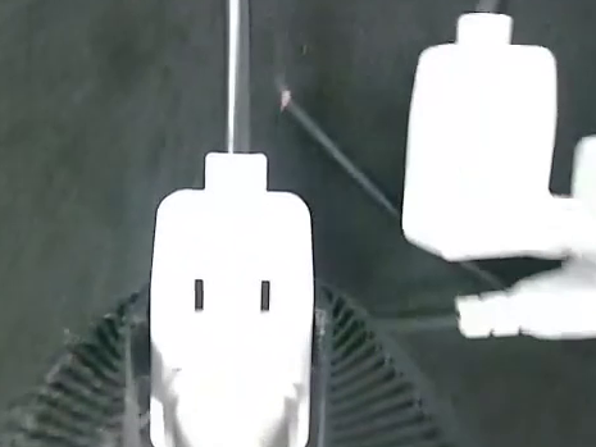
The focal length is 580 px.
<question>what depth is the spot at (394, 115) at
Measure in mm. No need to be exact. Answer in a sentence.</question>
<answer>The spot at (394, 115) appears at a camera distance of 154 mm.</answer>
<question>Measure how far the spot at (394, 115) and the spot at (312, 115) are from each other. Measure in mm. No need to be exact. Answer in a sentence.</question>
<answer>The vector from the spot at (394, 115) to the spot at (312, 115) has a length of 21 mm.</answer>
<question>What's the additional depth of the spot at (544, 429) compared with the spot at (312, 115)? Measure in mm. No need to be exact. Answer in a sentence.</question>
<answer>The camera's distance to the spot at (544, 429) is greater than its distance to the spot at (312, 115) by 28 mm.</answer>
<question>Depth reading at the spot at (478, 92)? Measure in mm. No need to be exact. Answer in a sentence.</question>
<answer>Looking through the camera, the spot at (478, 92) is about 137 mm away.</answer>
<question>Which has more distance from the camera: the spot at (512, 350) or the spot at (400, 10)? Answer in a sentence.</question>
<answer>In terms of distance to the camera, between the spot at (400, 10) and the spot at (512, 350) the larger belongs to the spot at (512, 350).</answer>
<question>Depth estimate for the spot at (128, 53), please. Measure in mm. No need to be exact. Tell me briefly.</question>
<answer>The spot at (128, 53) is at a depth of 145 mm.</answer>
